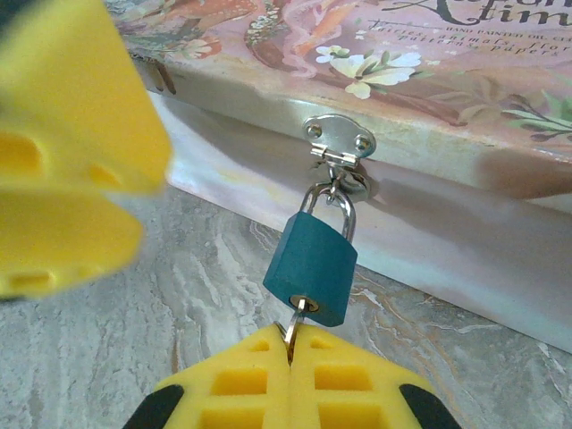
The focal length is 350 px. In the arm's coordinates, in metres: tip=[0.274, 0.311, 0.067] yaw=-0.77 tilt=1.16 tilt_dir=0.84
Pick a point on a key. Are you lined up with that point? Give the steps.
Key: at (295, 326)
Going straight down, the gripper lands at: (291, 347)
Gap right in the image: about 0.002 m
Gap up in the image: about 0.002 m
Image right, in the arm's axes = (cos(yaw), sin(yaw)) = (cos(-0.77), sin(-0.77)) = (0.718, -0.696)
Image up, in the arm's axes = (-sin(yaw), cos(yaw)) = (0.696, 0.718)
Move = gap right * image right + gap up * image up = 0.002 * (0.718, -0.696) + 0.002 * (0.696, 0.718) = (0.003, 0.000) m
Target = tip + move = (0.274, 0.311) + (0.003, 0.000) = (0.277, 0.311) m
Distance to move = sqrt(0.003^2 + 0.000^2) = 0.003 m
Lined up (within 0.02 m)? 0.003 < 0.02, so yes
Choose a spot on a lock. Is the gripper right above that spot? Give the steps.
Lock: at (313, 266)
Going straight down, the gripper lands at: (291, 347)
Gap right in the image: about 0.008 m
Gap up in the image: about 0.015 m
Image right, in the arm's axes = (cos(yaw), sin(yaw)) = (cos(-0.77), sin(-0.77)) = (0.718, -0.696)
Image up, in the arm's axes = (-sin(yaw), cos(yaw)) = (0.696, 0.718)
Move = gap right * image right + gap up * image up = 0.008 * (0.718, -0.696) + 0.015 * (0.696, 0.718) = (0.016, 0.005) m
Target = tip + move = (0.274, 0.311) + (0.016, 0.005) = (0.290, 0.316) m
Distance to move = sqrt(0.016^2 + 0.005^2) = 0.017 m
Lined up (within 0.02 m)? 0.017 < 0.02, so yes
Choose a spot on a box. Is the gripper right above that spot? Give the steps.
Box: at (465, 99)
Going straight down, the gripper lands at: (291, 347)
Gap right in the image: about 0.053 m
Gap up in the image: about 0.052 m
Image right, in the arm's axes = (cos(yaw), sin(yaw)) = (cos(-0.77), sin(-0.77)) = (0.718, -0.696)
Image up, in the arm's axes = (-sin(yaw), cos(yaw)) = (0.696, 0.718)
Move = gap right * image right + gap up * image up = 0.053 * (0.718, -0.696) + 0.052 * (0.696, 0.718) = (0.074, 0.000) m
Target = tip + move = (0.274, 0.311) + (0.074, 0.000) = (0.348, 0.311) m
Distance to move = sqrt(0.074^2 + 0.000^2) = 0.074 m
Lined up (within 0.02 m)? 0.074 >= 0.02, so no
